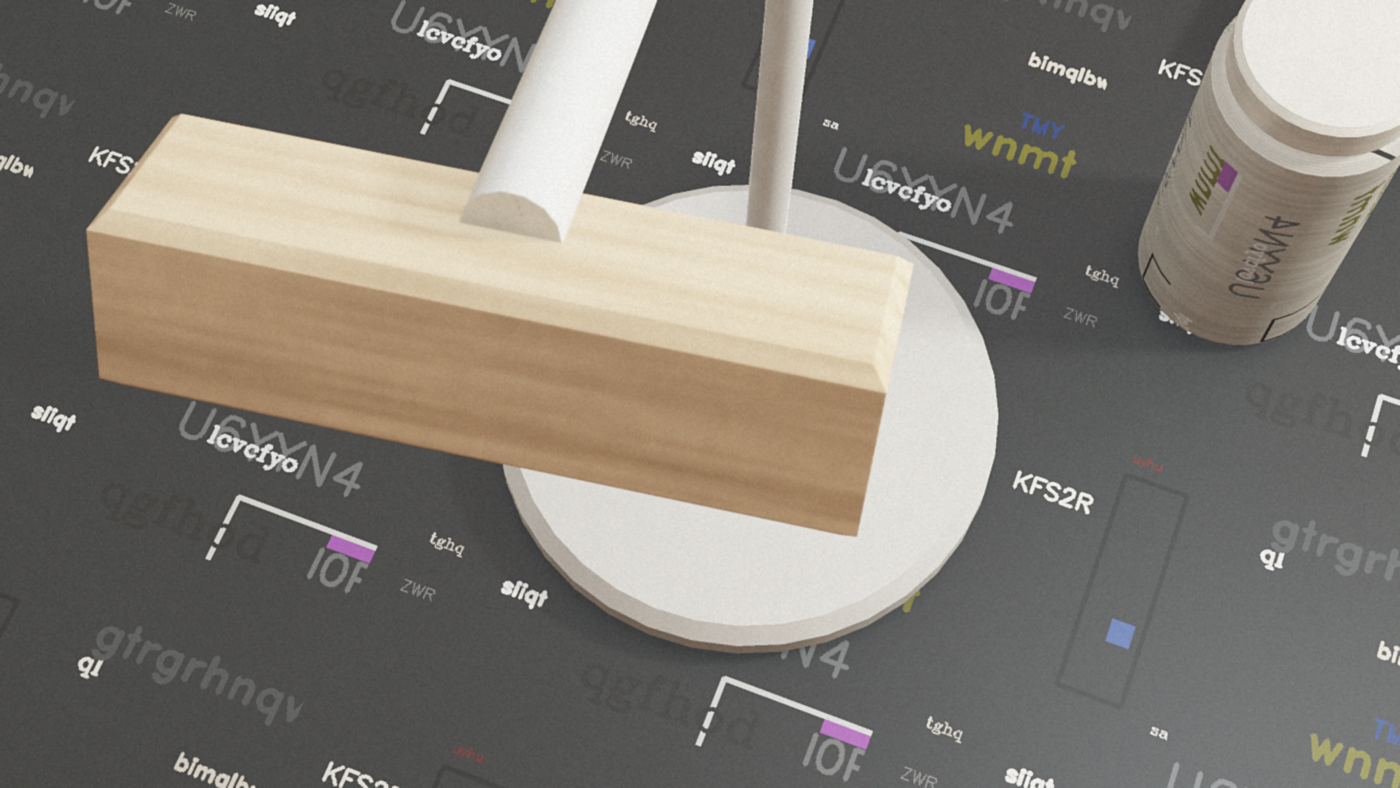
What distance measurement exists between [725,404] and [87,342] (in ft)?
1.762

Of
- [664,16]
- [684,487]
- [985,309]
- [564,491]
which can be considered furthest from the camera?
[664,16]

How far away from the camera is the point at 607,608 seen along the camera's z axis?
2.238 ft

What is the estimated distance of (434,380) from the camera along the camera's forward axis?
0.795 feet

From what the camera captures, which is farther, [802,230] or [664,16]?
[664,16]

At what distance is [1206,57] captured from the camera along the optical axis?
0.776 meters

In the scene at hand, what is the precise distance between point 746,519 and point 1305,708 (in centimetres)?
18.6

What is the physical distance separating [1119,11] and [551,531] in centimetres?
28.8

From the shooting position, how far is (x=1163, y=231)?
70.1 cm

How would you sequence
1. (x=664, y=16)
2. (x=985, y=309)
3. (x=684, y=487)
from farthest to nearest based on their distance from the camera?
(x=664, y=16), (x=985, y=309), (x=684, y=487)

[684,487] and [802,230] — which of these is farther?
[802,230]

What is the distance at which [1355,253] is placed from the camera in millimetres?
744

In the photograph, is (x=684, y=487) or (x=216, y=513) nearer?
(x=684, y=487)

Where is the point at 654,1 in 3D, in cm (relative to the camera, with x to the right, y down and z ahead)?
(-0.6, -5.0, 27.6)

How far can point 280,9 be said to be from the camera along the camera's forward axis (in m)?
0.784

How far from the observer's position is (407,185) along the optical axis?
0.249 metres

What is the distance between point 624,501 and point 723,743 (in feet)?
0.270

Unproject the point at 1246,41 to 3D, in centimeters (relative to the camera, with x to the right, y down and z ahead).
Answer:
(15.5, -10.0, 61.4)

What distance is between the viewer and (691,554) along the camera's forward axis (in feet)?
2.235

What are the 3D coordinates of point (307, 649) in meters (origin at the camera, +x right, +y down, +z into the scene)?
(-0.125, 0.081, 0.687)

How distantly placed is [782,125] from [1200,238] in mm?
167

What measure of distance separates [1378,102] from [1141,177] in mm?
155

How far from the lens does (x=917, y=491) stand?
2.263 ft
